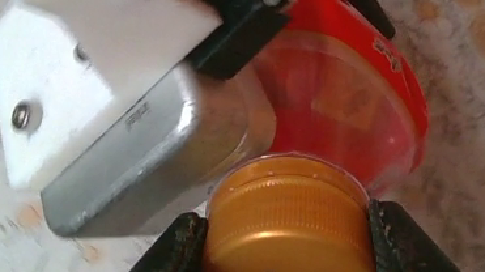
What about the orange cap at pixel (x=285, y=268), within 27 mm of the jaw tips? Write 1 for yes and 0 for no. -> 1
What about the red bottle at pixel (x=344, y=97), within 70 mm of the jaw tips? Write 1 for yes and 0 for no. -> 1
